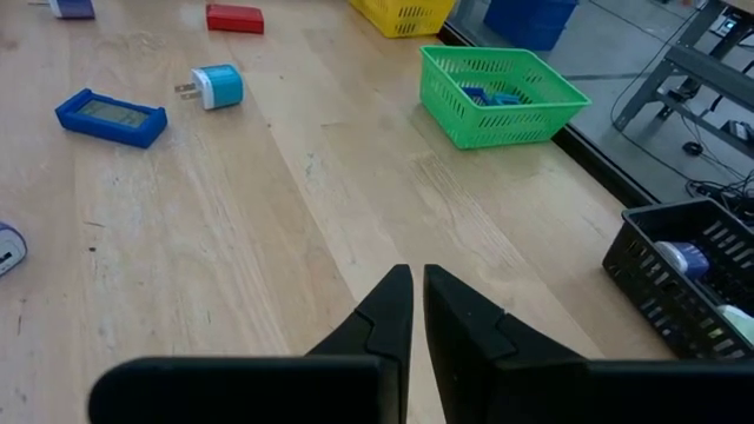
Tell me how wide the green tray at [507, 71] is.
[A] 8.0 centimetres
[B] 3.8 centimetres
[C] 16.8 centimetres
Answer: [C]
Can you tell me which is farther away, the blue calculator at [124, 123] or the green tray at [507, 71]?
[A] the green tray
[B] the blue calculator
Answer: [A]
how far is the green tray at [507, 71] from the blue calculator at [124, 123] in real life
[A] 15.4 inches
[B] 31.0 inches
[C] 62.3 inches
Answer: [A]
